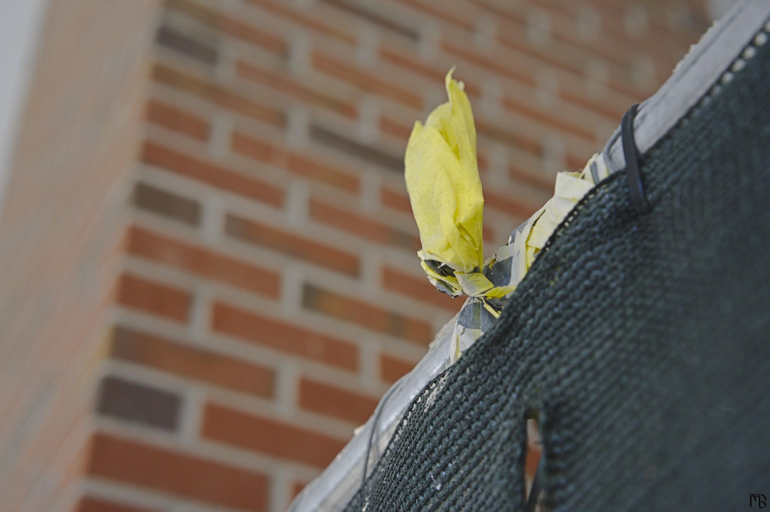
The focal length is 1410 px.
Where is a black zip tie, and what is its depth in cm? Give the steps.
Position in the image: (633, 162)
Edges: (628, 108), (641, 214)
Apparent size = √((641 - 628)² + (214 - 108)²) = 107 px
Physical size ≈ 5.2 cm
Distance = focal length × physical size / apparent size = 1410 × 5.2 / 107 = 68.5 cm
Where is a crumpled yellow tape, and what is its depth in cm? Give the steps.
Position in the image: (463, 211)
Edges: (447, 75), (497, 315)
Apparent size = √((497 - 447)² + (315 - 75)²) = 245 px
Physical size ≈ 13.1 cm
Distance = focal length × physical size / apparent size = 1410 × 13.1 / 245 = 75.4 cm
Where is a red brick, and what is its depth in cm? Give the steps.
Position in the image: (191, 362)
Edges: (113, 340), (273, 385)
Apparent size = √((273 - 113)² + (385 - 340)²) = 166 px
Physical size ≈ 18.4 cm
Distance = focal length × physical size / apparent size = 1410 × 18.4 / 166 = 156.3 cm
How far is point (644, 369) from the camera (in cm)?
64.9
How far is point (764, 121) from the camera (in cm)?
63.2
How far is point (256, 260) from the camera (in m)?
1.707
